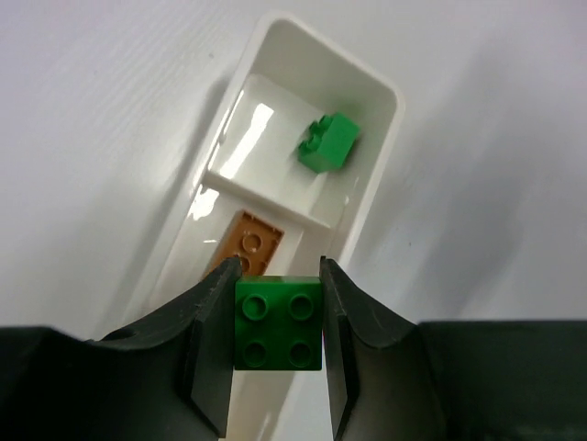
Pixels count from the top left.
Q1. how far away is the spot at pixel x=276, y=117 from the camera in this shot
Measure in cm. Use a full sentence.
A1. From the viewpoint of this photo, the spot at pixel x=276, y=117 is 24.4 cm away.

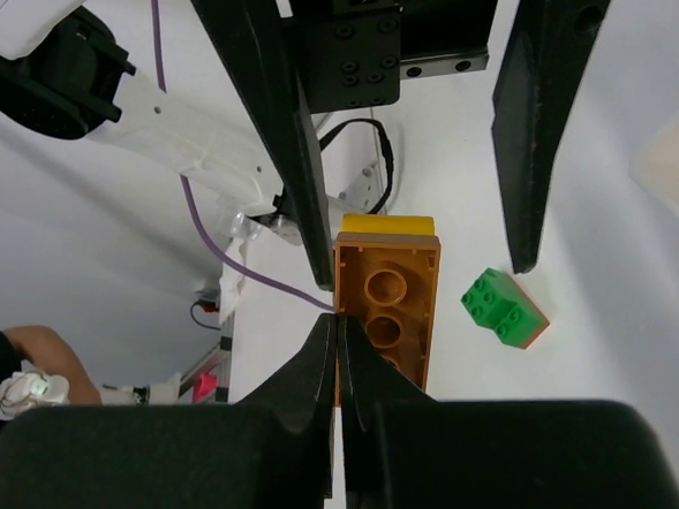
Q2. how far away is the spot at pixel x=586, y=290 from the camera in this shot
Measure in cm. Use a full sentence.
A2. From the viewpoint of this photo, the spot at pixel x=586, y=290 is 33.9 cm away.

